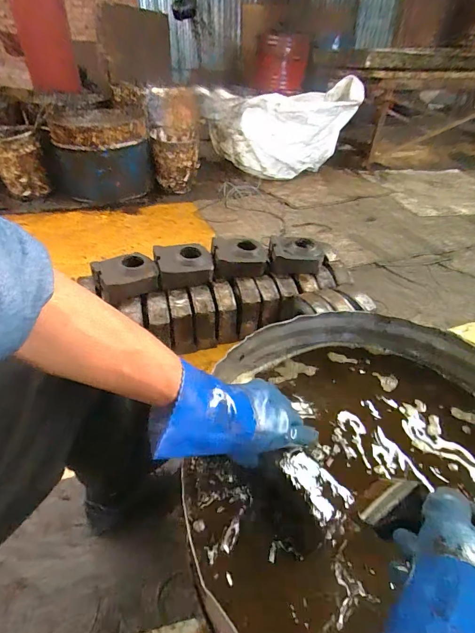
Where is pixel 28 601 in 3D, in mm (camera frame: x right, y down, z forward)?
(-386, 527, 643)

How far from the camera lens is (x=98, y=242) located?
1963 millimetres

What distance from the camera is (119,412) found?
0.672m

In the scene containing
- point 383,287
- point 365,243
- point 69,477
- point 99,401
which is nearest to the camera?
point 99,401

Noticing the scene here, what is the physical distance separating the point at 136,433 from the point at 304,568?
1.245 feet

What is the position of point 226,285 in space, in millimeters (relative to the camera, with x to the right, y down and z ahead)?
(-38, -105, 1184)

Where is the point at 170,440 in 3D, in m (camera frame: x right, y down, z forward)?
(-0.072, 0.134, 0.374)

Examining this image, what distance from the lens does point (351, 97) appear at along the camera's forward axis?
7.151 feet

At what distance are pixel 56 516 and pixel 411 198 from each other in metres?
2.668

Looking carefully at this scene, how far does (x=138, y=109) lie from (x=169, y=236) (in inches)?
37.55

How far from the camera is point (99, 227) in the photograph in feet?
6.677

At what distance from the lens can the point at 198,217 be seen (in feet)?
6.793

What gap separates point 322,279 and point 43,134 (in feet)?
6.130

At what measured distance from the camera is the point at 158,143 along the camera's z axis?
6.732 ft

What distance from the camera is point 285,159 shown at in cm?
248.9

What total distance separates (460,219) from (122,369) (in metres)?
2.583

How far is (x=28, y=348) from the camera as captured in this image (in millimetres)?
312

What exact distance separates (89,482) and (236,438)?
41.2 cm

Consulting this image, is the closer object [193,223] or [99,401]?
[99,401]

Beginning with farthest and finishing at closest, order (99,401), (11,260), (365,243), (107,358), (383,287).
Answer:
(365,243)
(383,287)
(99,401)
(107,358)
(11,260)

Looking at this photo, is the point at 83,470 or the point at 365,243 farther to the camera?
the point at 365,243

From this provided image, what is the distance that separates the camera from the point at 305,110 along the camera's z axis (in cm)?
227.9

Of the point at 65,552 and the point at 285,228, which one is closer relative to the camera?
the point at 65,552
